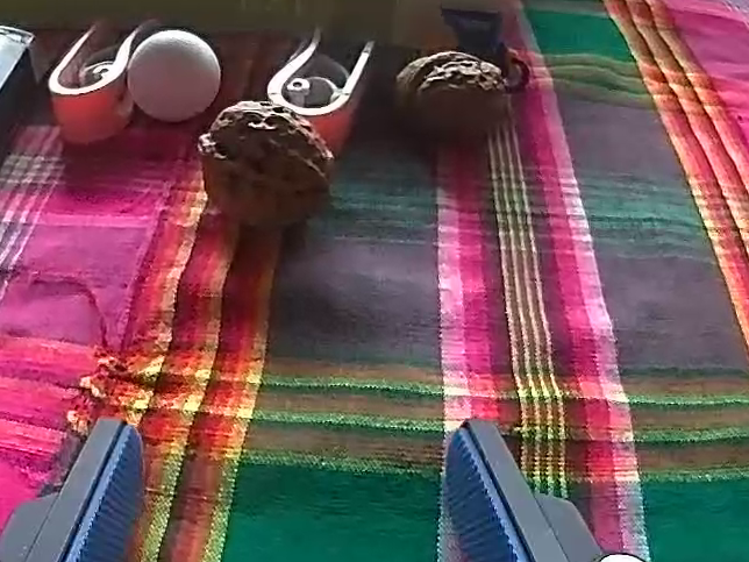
Input: Set the gripper width for the white ball located at (173, 75): how wide is it?
Output: 2.6 cm
Input: depth of the white ball located at (173, 75)
Output: 19.0 cm
